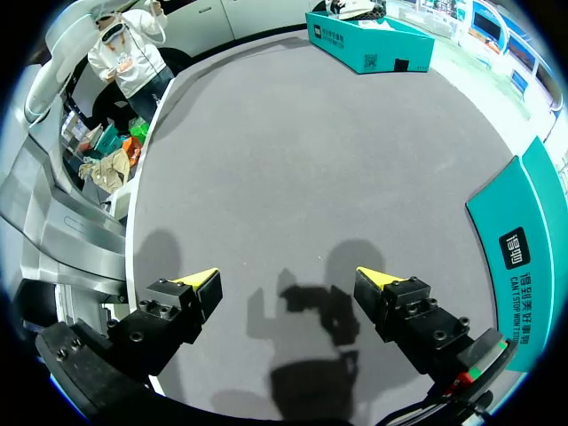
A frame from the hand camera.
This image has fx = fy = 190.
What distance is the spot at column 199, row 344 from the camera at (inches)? 7.7 inches
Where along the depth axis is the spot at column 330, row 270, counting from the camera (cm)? 21.7 centimeters
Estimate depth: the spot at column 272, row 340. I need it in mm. 191 millimeters
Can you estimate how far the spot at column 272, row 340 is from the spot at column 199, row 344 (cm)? 11.6 centimeters
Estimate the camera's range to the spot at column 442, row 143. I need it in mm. 261 millimeters
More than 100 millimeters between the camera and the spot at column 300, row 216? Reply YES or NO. YES
